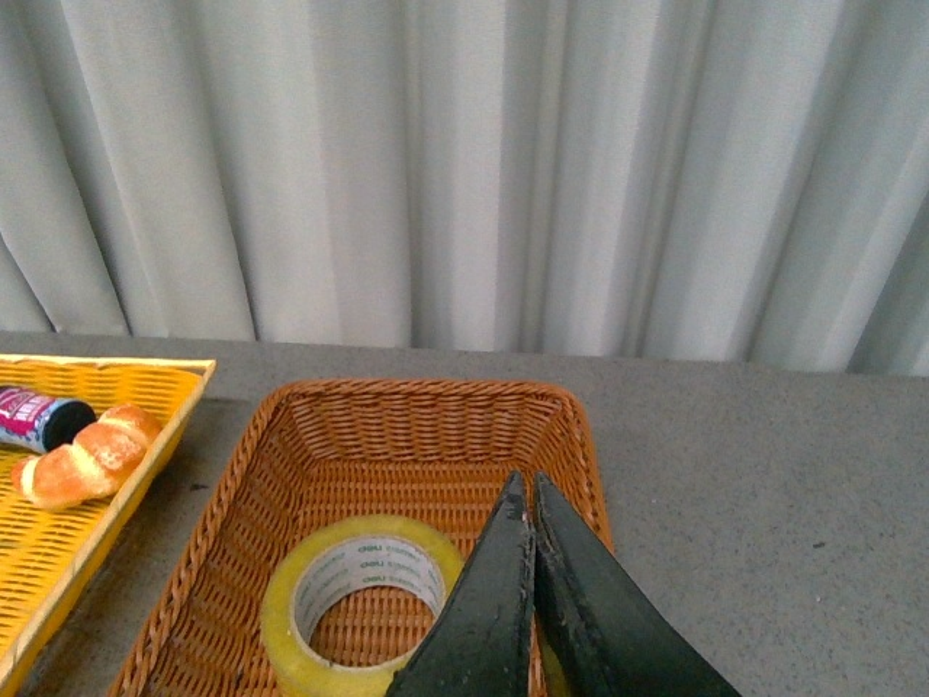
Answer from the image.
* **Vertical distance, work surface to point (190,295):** 2.5in
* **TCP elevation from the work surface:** 10.2in
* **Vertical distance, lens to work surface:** 13.0in
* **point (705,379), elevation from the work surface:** 0.0in
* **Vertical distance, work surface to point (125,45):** 11.6in
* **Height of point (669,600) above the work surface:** 0.0in
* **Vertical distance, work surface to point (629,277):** 3.5in
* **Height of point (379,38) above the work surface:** 11.9in
